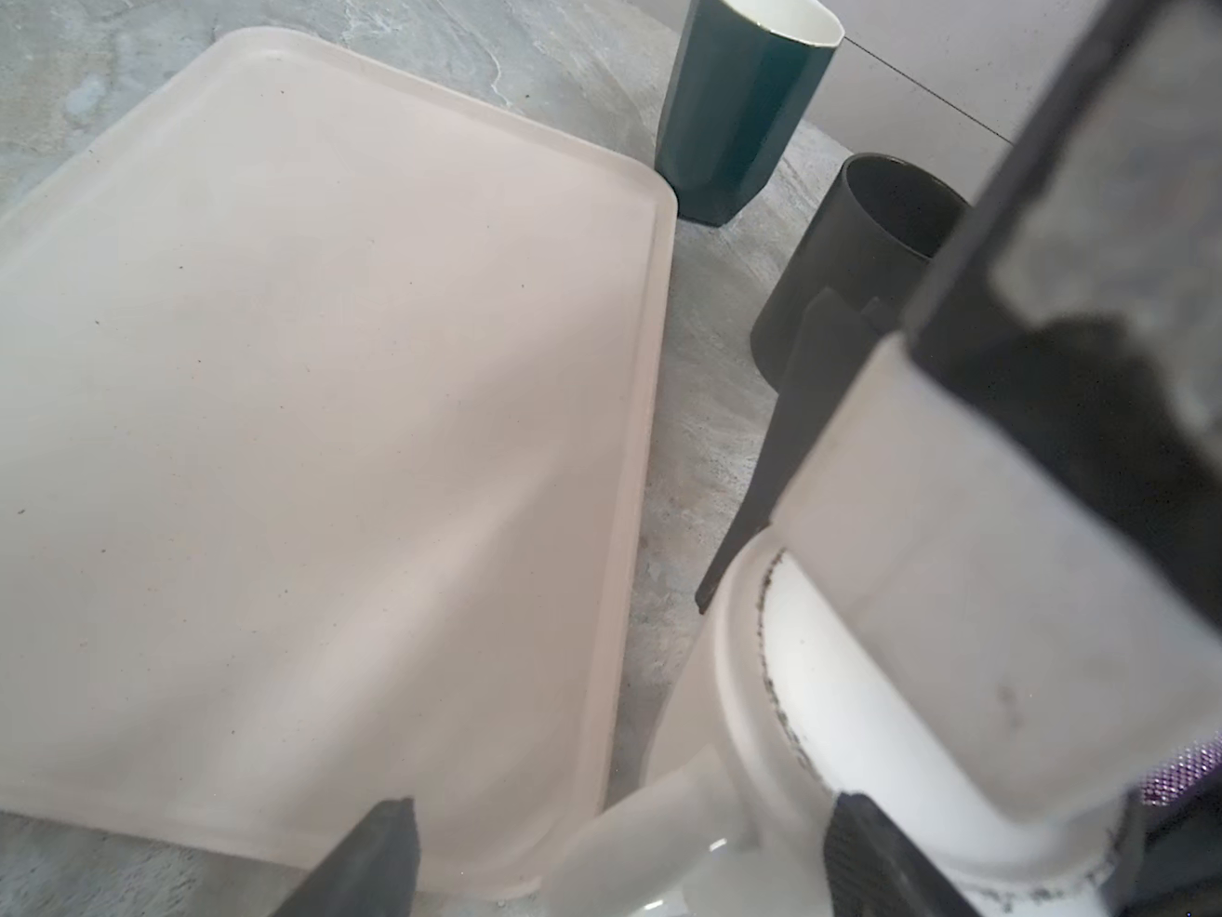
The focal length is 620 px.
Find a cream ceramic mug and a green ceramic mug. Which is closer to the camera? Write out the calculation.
Cream ceramic mug: pixel (786, 725), depth ≈ 10.5 cm
Green ceramic mug: pixel (761, 35), depth ≈ 30.9 cm
Comparison: 10.5 < 30.9
Closer: cream ceramic mug
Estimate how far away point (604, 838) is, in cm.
11.3
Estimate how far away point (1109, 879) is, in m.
0.104
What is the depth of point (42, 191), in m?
0.264
